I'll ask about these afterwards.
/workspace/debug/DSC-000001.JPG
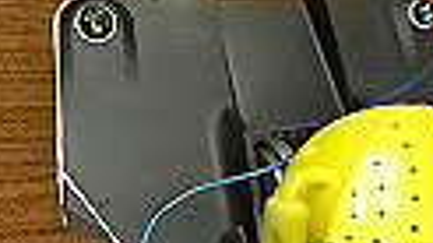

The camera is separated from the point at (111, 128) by 39.8 cm.
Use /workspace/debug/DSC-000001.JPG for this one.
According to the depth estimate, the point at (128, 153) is 39.5 cm from the camera.
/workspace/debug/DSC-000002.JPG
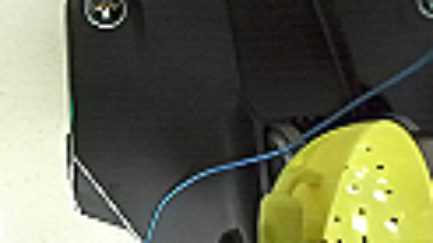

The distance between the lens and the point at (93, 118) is 39.6 cm.
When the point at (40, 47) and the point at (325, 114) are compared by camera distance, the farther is the point at (40, 47).
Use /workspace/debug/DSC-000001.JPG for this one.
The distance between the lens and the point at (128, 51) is 42.5 cm.
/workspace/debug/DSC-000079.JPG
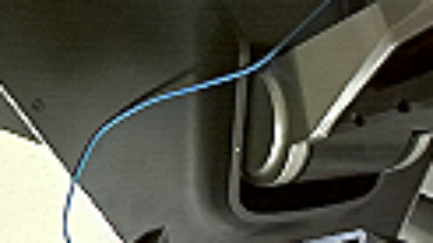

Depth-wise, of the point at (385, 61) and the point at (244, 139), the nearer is the point at (385, 61).
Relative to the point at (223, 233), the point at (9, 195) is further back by 22.4 cm.
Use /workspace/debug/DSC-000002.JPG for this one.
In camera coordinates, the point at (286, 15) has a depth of 52.6 cm.
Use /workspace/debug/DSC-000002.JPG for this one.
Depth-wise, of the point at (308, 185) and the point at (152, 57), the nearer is the point at (308, 185).
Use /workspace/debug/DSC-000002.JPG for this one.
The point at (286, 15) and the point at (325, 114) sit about 17.6 cm from each other.
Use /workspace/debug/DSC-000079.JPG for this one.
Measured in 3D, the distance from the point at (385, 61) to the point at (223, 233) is 23.3 cm.
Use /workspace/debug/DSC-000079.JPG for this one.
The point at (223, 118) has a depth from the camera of 30.5 cm.
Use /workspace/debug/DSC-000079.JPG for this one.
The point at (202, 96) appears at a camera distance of 31.5 cm.
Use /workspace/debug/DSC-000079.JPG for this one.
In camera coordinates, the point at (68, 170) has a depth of 28.8 cm.
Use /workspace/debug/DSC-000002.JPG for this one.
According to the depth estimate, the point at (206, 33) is 44.7 cm from the camera.
